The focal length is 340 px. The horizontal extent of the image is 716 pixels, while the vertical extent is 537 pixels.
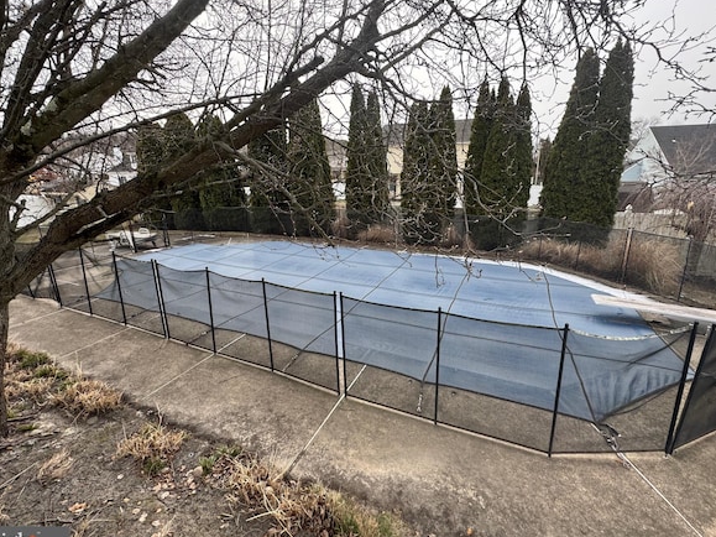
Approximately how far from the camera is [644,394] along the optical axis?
3555 mm

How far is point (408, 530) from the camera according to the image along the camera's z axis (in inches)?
105

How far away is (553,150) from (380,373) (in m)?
11.7

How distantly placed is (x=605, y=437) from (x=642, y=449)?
334 mm

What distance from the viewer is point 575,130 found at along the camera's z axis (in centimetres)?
1122

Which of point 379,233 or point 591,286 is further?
point 379,233

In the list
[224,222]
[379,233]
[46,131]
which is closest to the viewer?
[46,131]

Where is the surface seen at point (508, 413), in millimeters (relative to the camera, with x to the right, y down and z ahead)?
(1784, 1704, 3940)

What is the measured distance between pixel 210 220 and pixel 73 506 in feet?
51.6

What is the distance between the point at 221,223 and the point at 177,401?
14081 millimetres

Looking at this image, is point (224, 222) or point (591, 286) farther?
point (224, 222)

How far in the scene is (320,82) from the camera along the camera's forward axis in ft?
7.42

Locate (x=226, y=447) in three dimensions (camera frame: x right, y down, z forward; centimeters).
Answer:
(-132, 180, 349)

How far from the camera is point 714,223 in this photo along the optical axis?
8.98 m

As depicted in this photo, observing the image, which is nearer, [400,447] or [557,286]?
[400,447]

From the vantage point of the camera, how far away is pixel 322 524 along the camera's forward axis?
265 centimetres

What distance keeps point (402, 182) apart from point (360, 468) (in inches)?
106

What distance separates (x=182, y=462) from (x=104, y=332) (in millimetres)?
4074

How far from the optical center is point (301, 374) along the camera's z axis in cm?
484

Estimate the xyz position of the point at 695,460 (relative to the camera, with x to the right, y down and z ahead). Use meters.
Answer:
(3.43, 1.94, 3.34)

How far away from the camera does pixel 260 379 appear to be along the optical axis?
4.79 metres

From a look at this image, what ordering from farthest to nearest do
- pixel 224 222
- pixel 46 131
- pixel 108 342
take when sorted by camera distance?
pixel 224 222 → pixel 108 342 → pixel 46 131

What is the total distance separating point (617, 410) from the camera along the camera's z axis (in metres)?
3.61
